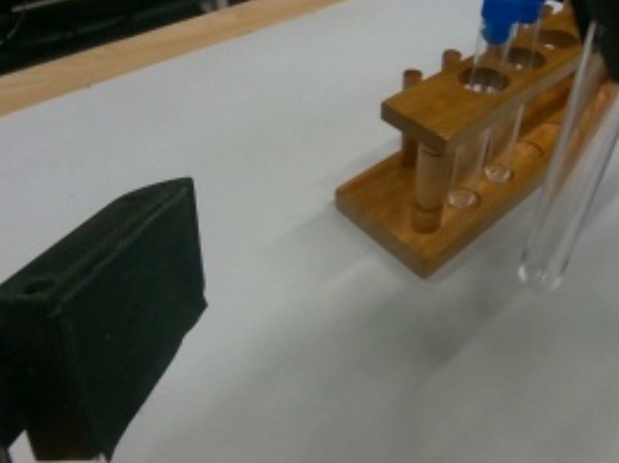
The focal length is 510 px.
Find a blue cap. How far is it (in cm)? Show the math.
Pixel: (503, 1)
Opposite edges: (482, 15), (519, 15)
Span in pixels = 519 - 482 = 37 px
Real span ≈ 1.5 cm
Distance from the camera = focal length * real span / span in pixels = 510 * 1.5 / 37 = 20.7 cm
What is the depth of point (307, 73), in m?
0.386
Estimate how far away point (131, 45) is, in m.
0.452
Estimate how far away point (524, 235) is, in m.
0.272
